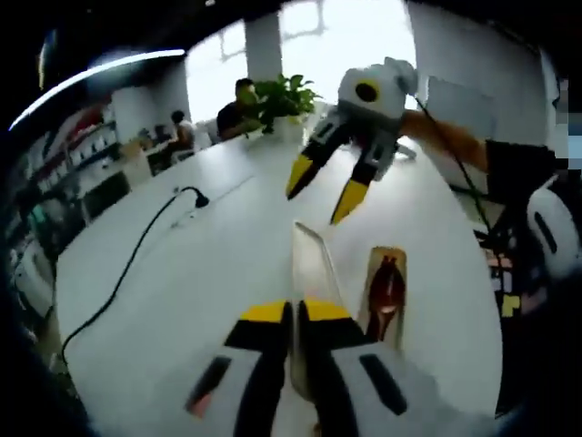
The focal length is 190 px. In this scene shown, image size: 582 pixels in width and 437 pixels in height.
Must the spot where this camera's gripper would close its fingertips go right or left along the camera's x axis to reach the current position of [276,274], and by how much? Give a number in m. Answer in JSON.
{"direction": "left", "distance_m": 0.024}

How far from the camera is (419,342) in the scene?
0.13 m

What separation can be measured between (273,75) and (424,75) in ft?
6.30

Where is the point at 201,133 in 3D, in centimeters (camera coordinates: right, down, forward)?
(-137.9, -116.3, 228.6)

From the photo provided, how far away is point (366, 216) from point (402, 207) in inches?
3.34

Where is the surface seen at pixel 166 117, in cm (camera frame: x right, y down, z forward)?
(-318.1, -235.1, 334.6)

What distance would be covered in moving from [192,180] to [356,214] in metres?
0.53

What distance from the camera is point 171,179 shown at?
62.5cm

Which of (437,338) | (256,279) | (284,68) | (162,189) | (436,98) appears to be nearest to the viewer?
(437,338)

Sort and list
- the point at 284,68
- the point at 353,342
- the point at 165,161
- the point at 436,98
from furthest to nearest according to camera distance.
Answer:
the point at 165,161 → the point at 284,68 → the point at 436,98 → the point at 353,342

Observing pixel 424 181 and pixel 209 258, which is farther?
pixel 424 181

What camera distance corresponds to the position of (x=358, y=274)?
0.714 ft

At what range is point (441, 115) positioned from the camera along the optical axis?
4.500ft

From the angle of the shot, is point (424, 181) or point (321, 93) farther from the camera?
point (321, 93)

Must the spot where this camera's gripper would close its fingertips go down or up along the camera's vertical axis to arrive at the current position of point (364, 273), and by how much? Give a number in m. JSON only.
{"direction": "down", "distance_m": 0.022}

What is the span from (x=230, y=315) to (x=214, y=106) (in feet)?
11.86

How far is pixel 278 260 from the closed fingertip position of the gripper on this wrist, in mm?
130

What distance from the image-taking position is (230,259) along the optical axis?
0.848 feet

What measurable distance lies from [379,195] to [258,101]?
74.3cm

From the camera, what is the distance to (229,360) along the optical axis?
53 millimetres

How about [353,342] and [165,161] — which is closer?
[353,342]

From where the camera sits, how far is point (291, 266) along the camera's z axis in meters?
0.24

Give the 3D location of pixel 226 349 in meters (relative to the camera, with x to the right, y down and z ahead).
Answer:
(-0.030, 0.057, 0.061)

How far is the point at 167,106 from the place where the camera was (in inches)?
124.38

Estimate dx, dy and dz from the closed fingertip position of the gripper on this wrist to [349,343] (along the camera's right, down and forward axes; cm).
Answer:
(2.5, 0.4, -5.9)

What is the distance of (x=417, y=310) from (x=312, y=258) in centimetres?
14.2

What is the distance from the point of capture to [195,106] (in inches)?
115.08
